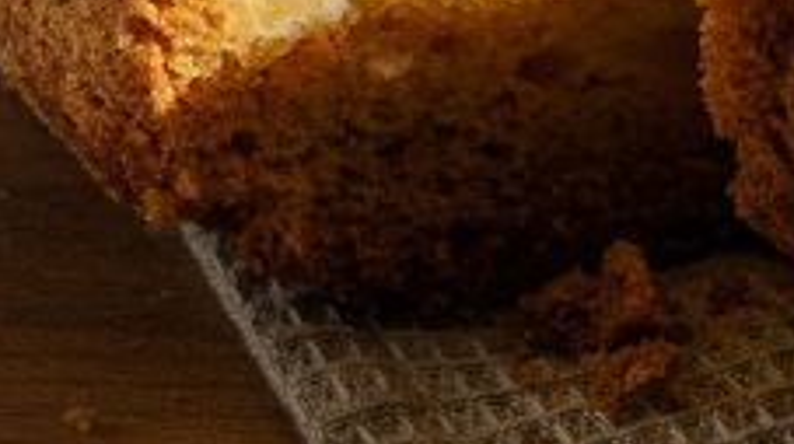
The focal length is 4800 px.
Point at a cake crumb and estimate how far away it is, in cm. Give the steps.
Pixel: (606, 323)
Opposite edges: (557, 277), (666, 375)
Size in the image = sqrt((666 - 557)^2 + (375 - 277)^2) = 147 px
True size: about 1.2 cm
Distance from the camera = focal length * true size / size in the image = 4800 * 1.2 / 147 = 39.2 cm
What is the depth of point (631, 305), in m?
0.392
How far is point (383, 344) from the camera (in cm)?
39.5
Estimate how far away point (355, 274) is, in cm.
39.8
